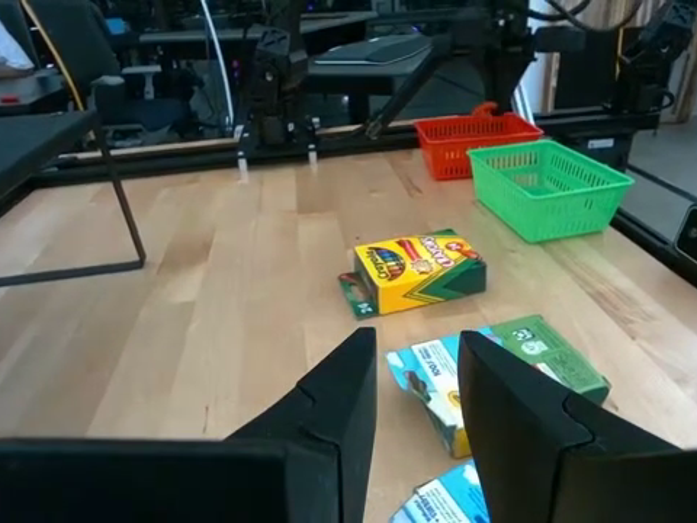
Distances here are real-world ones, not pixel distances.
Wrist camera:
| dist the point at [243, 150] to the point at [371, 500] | 22 inches |
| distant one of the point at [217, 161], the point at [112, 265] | The point at [217, 161] |
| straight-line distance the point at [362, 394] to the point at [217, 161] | 26 inches |
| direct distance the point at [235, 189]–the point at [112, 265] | 7 inches |
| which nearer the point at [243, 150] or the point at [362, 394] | The point at [362, 394] |
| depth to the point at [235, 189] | 24 inches |
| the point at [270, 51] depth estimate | 25 inches |
